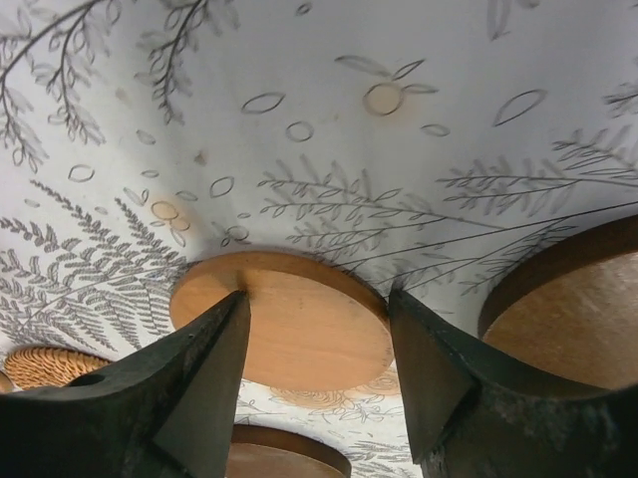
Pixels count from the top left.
Prompt: How far into the scene is the surface at (190, 82), counting from the camera?
a: 76 centimetres b: 39 centimetres c: 10 centimetres d: 20 centimetres
Response: c

Prompt: Report the depth value at the surface at (597, 310).
a: 22 centimetres b: 12 centimetres c: 39 centimetres
Response: b

Prompt: How much farther than the surface at (526, 252) is the surface at (274, 438) from the camera?
a: 28 centimetres b: 20 centimetres c: 14 centimetres
Response: c

